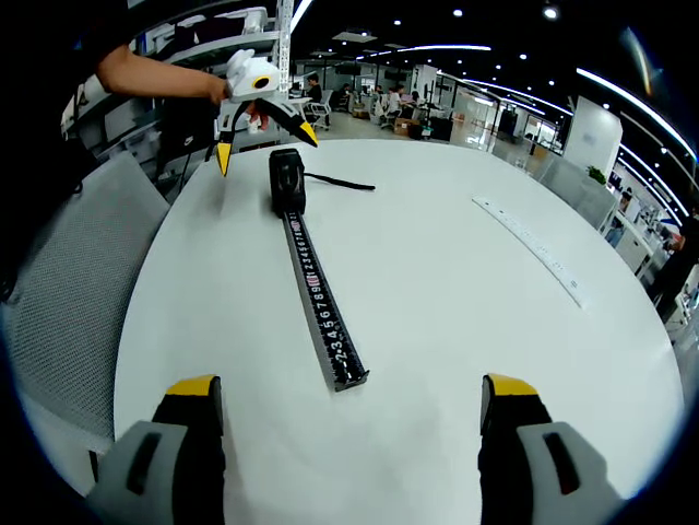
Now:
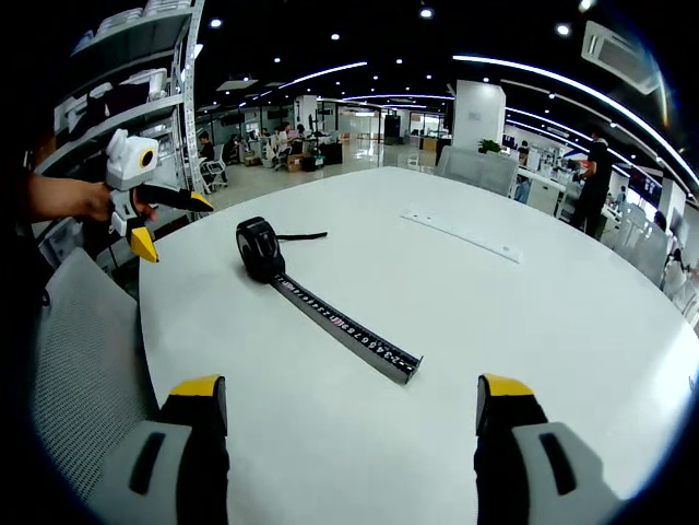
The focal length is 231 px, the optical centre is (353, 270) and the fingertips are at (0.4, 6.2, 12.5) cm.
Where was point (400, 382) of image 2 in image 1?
[330, 386]
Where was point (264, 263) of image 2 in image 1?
[285, 197]
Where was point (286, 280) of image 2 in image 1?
[298, 220]
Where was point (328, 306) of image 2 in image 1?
[316, 260]
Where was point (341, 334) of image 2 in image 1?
[306, 296]
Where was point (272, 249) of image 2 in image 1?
[291, 184]
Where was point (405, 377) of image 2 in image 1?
[336, 385]
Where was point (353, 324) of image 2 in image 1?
[326, 290]
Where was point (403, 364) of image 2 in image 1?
[346, 366]
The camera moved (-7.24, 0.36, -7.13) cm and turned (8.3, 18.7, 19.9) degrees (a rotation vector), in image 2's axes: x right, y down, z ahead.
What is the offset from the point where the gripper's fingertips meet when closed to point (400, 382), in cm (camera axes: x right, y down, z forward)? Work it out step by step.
Same point in image 1: (330, 386)
Lens distortion: small
Without the rotation = (330, 386) rotated by (-8.3, -18.7, -19.9) degrees = (300, 456)
Disparity in x = 300 − 400 = -100 px
Pixels from centre = 300 − 353 = -53 px
Depth = (focal length × move right − pixels from centre × move ahead) ÷ disparity = (231 × (-7.24) − (-53) × (-7.13)) ÷ (-100) = (-1672.44 − 377.89) ÷ (-100) = -2050.33 ÷ (-100) = 20.5 cm
Right of the camera ≈ 4.6 cm
Down from the camera ≈ 11.0 cm
Offset = (right, down, depth) − fingertips = (4.6, 11.0, 20.5) − (0.4, 6.2, 12.5) = (4.2, 4.8, 8.0) cm
Between the fingers? no
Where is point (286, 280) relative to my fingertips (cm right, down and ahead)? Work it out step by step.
Same point in image 1: (298, 220)
Lens distortion: small
Without the rotation = (298, 220) rotated by (-8.3, -18.7, -19.9) degrees = (201, 288)
Disparity in x = 201 − 286 = -85 px
Pixels from centre = 201 − 353 = -152 px
Depth = (focal length × move right − pixels from centre × move ahead) ÷ disparity = (231 × (-7.24) − (-152) × (-7.13)) ÷ (-85) = (-1672.44 − 1083.76) ÷ (-85) = -2756.2 ÷ (-85) = 32.4 cm
Right of the camera ≈ -9.7 cm
Down from the camera ≈ 1.5 cm
Offset = (right, down, depth) − fingertips = (-9.7, 1.5, 32.4) − (0.4, 6.2, 12.5) = (-10.1, -4.7, 19.9) cm
Between the fingers? no
